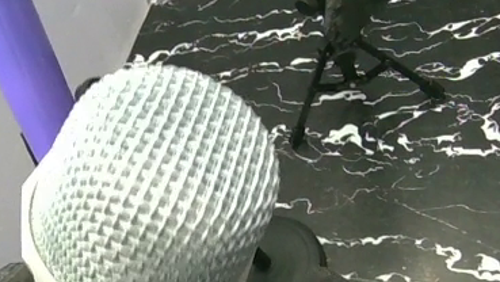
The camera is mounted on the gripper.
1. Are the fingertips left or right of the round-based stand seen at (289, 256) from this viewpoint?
Left
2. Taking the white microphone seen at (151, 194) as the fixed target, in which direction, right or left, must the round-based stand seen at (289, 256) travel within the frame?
Left
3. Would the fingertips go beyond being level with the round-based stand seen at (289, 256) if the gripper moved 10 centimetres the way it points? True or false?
False
